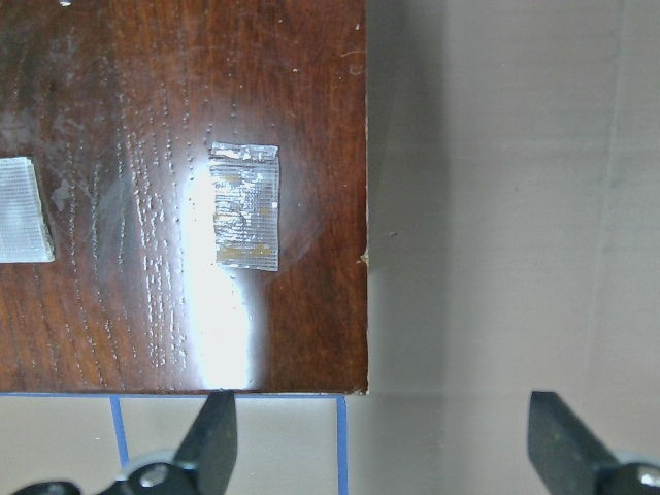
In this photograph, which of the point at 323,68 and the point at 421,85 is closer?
the point at 323,68

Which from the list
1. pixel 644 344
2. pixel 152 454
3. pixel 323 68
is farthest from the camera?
pixel 152 454

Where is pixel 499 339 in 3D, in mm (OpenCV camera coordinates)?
(146, 85, 438)

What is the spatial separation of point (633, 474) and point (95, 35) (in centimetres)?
24.1

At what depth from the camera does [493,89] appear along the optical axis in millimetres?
378

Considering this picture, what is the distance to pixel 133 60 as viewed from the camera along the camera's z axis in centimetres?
20.9

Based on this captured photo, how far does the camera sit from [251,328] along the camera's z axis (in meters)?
0.23

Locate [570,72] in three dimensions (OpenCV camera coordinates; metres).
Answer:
(0.180, -0.134, 0.372)

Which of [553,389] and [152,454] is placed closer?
[553,389]

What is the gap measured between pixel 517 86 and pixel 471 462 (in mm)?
354

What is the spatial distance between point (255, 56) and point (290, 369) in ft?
0.48

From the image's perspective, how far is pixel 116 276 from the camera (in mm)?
232

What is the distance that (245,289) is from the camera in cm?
23.0

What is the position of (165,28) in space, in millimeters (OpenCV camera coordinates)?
(-74, -93, 205)

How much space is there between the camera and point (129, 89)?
0.21 metres

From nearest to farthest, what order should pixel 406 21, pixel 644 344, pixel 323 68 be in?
pixel 323 68
pixel 406 21
pixel 644 344

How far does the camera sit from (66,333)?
0.24 meters

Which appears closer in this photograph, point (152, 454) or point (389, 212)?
point (389, 212)

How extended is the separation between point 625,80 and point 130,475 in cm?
41.9

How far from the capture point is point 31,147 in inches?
8.63

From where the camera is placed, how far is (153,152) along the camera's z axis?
0.22 metres

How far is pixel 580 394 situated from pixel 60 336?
0.43 metres
